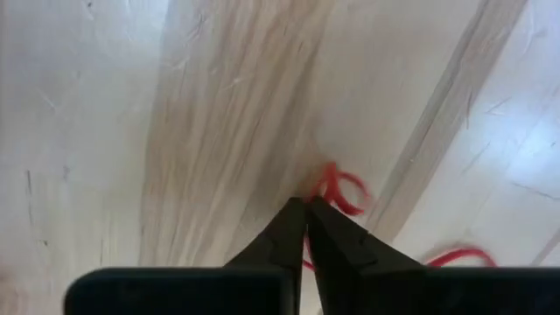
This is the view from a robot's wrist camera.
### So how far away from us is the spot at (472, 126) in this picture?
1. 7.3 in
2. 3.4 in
2

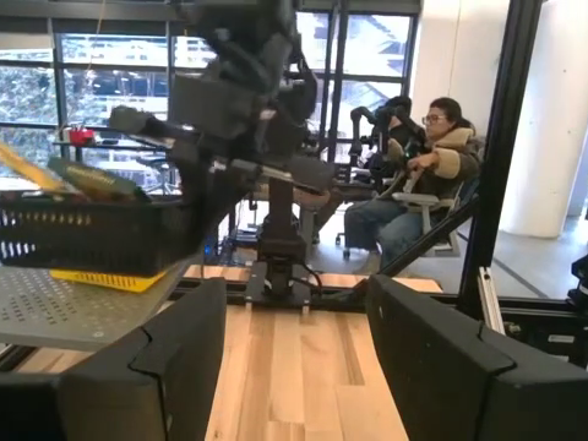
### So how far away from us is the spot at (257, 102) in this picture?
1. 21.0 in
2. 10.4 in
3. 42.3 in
2

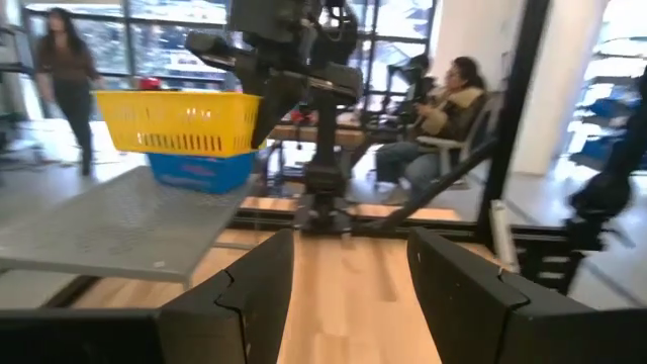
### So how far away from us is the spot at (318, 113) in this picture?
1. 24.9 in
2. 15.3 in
1

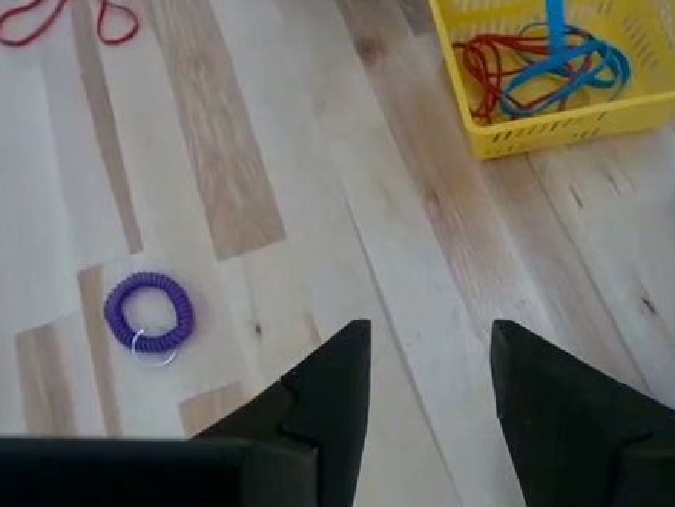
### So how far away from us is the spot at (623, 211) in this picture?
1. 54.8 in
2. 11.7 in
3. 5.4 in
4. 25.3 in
2

